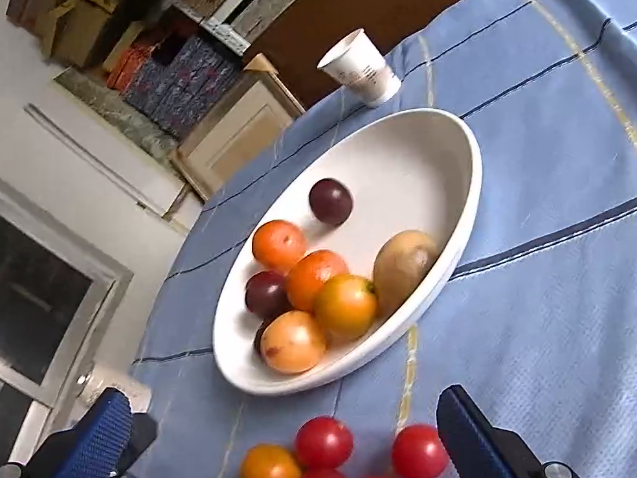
1. the big orange fruit at column 346, row 302 how wide
Measure in cm. Answer in a sentence.
I'd estimate 3.6 centimeters.
2. What is the direct line distance between the big orange fruit at column 346, row 302 and the white oval dish at column 410, row 170? Measure in cm. Tell me briefly.
roughly 14.6 centimeters
3. What depth would a depth sensor at the camera report for the white oval dish at column 410, row 170? Measure in cm. Tell me briefly.
30.0 centimeters.
